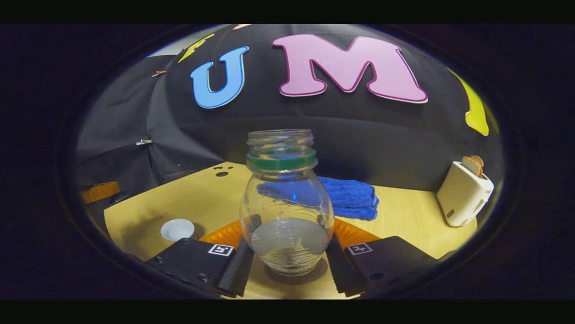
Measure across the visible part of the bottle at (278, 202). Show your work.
True span ≈ 6.0 cm
Endpoints: (241, 202), (330, 202)
Apparent span = 330 − 241 = 89 px
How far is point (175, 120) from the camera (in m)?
0.56
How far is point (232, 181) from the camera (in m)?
0.55
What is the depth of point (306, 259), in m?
0.09
